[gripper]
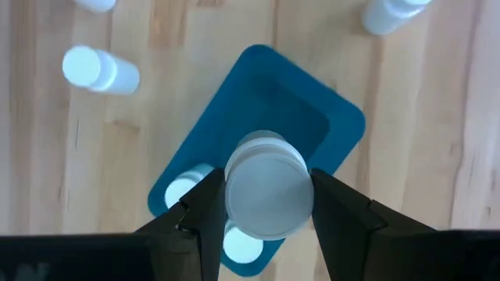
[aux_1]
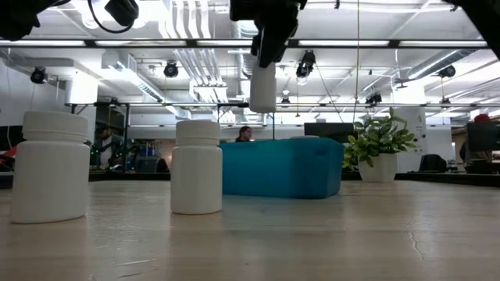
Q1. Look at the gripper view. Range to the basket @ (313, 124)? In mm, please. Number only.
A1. 284

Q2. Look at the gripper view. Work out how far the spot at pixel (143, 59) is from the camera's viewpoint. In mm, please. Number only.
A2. 291

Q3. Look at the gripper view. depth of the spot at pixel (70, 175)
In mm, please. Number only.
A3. 305

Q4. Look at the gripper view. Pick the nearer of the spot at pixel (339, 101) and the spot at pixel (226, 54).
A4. spot at pixel (339, 101)

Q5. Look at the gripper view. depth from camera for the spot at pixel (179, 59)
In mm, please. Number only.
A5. 289

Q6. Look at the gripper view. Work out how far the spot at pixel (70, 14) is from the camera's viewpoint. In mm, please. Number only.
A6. 293

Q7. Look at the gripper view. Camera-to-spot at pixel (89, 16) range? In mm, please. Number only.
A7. 292

